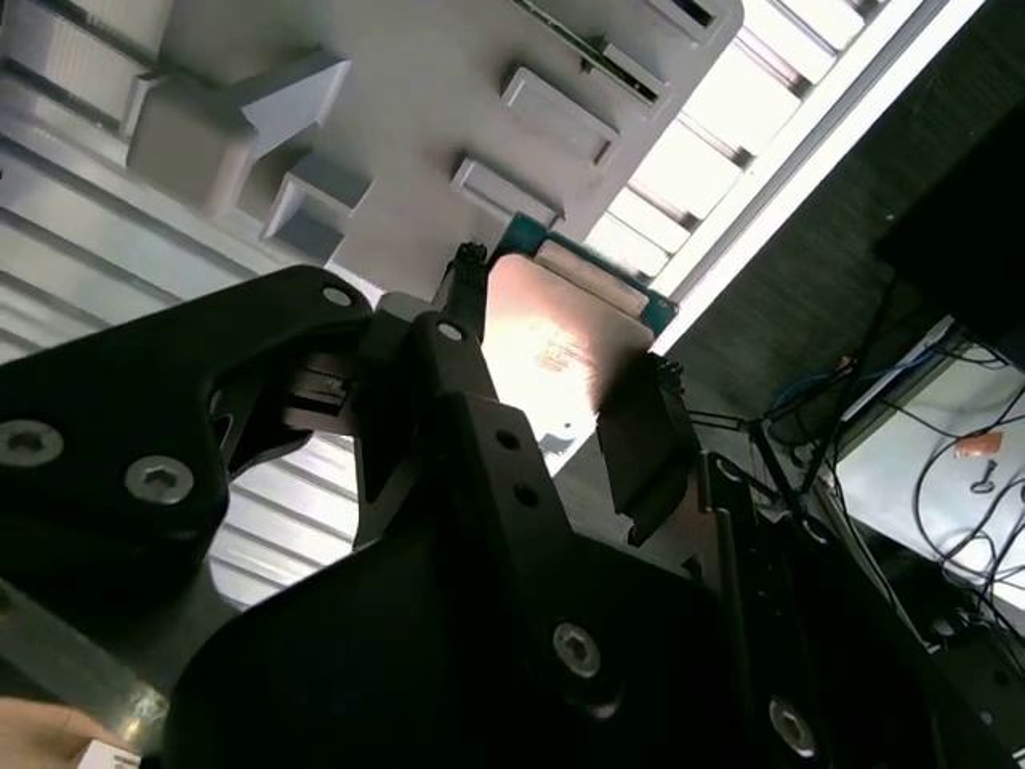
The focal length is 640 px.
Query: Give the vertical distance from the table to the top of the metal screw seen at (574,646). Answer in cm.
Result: It reaches 28.5 cm.
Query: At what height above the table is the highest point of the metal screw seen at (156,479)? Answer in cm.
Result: Its top is 27.7 cm up.
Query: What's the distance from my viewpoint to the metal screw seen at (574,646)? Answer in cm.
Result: 6.3 cm.
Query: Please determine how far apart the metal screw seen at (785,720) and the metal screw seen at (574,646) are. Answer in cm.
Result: roughly 2.5 cm
